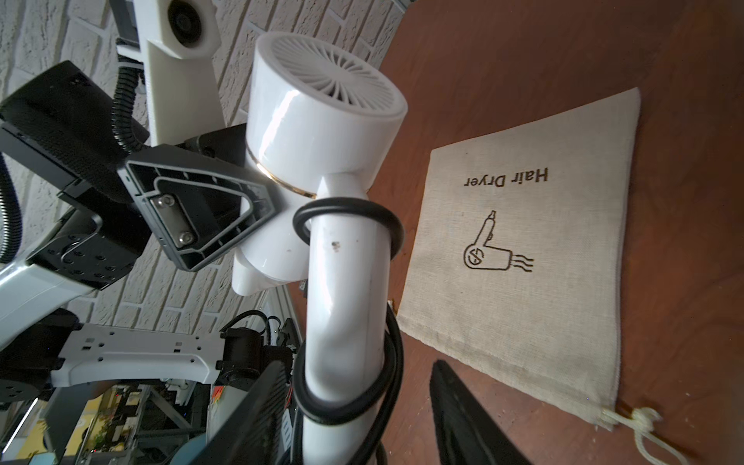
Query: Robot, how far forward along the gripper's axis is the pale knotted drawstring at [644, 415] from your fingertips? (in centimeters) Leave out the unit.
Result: 3.8
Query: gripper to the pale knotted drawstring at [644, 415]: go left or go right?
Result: right
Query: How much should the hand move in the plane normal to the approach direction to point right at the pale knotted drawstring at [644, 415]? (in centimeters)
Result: right by 17.9 / down by 8.5
